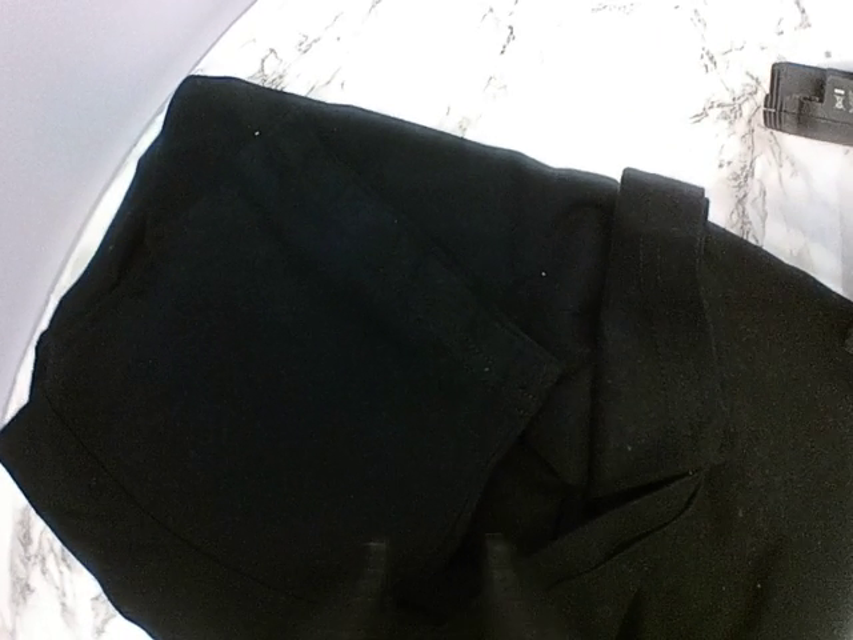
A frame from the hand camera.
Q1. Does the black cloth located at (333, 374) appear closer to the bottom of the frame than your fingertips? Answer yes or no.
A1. no

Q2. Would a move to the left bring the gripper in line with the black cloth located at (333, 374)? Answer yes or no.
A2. yes

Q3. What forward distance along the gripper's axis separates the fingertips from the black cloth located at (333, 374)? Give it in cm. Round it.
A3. roughly 9 centimetres

